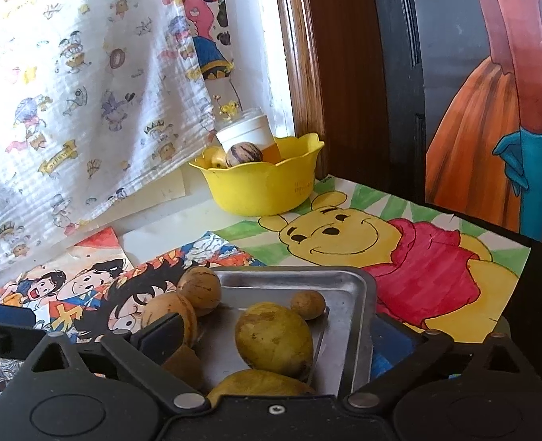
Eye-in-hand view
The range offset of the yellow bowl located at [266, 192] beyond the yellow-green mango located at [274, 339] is 245 millimeters.
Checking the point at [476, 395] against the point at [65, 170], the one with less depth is the point at [476, 395].
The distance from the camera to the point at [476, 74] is 425 millimeters.
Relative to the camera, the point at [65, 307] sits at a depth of 307 millimeters.
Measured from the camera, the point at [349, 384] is 170 millimeters away.
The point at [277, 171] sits 399 millimeters from the camera.
